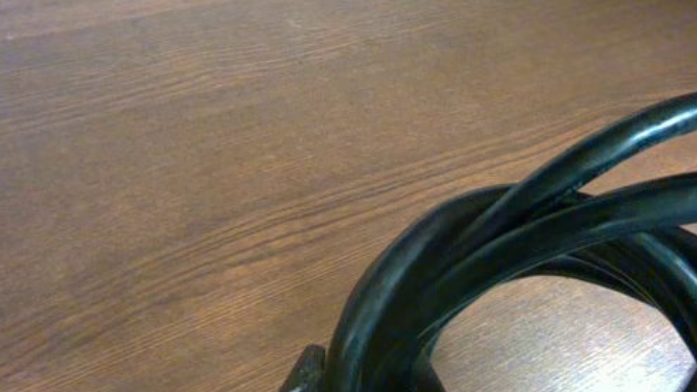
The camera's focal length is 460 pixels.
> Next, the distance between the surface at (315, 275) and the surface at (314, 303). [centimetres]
About 2.0 cm
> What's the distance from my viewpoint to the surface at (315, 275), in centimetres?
About 32.2 cm
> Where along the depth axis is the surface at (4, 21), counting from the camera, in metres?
About 0.407 m
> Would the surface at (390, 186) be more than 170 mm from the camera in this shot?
Yep
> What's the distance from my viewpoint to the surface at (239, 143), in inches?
About 14.6 in
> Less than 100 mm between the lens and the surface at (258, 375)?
Nope
